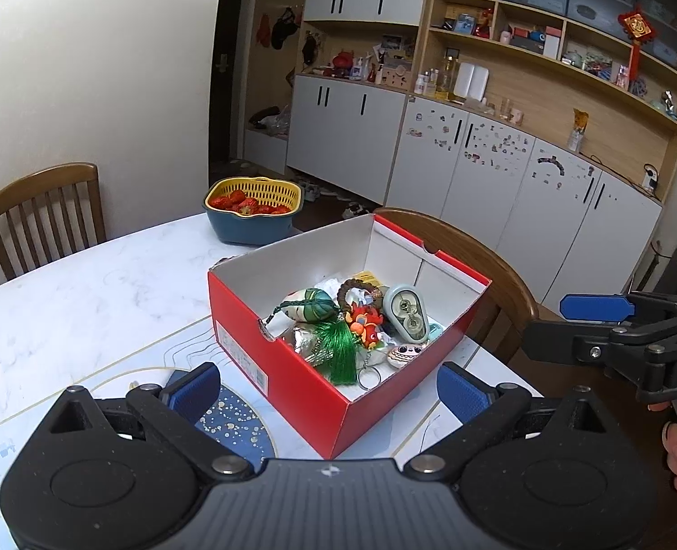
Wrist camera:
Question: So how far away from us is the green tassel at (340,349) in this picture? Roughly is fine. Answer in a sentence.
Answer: Seen from the camera, the green tassel at (340,349) lies at a depth of 37 centimetres.

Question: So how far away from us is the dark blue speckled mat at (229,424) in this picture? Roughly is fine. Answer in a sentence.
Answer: Seen from the camera, the dark blue speckled mat at (229,424) lies at a depth of 32 centimetres.

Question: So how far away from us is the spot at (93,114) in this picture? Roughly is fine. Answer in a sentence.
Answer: Seen from the camera, the spot at (93,114) lies at a depth of 85 centimetres.

